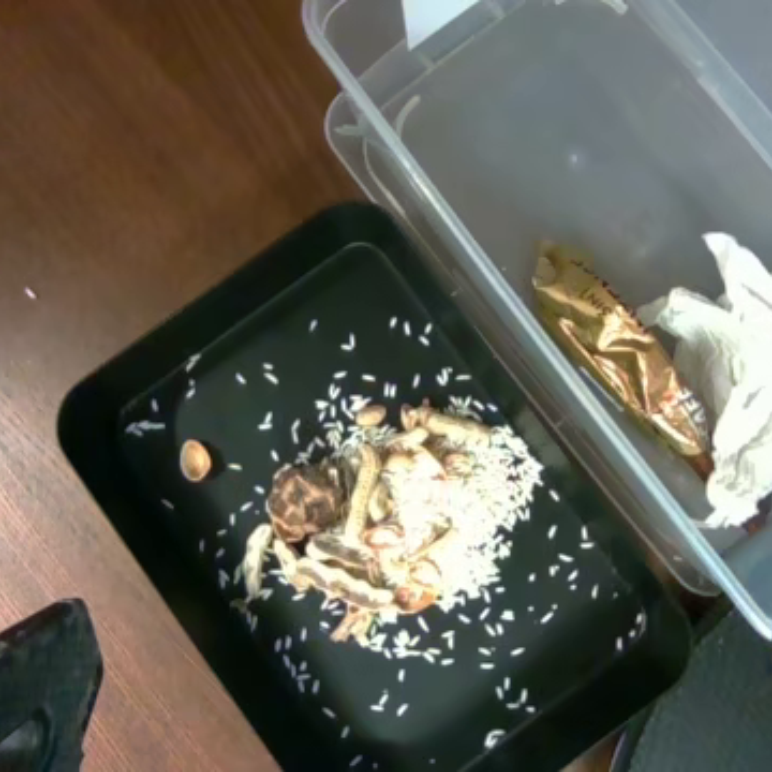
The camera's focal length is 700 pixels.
Prompt: The foil wrapper length in cm?
Response: 12.7

Prompt: Does a 2 cm opening suffice to grasp the foil wrapper across its width? (yes/no)
Response: no

Prompt: What's the straight distance from the shallow black tray located at x=322, y=290 over to the foil wrapper located at x=599, y=333 in cm?
Response: 14.2

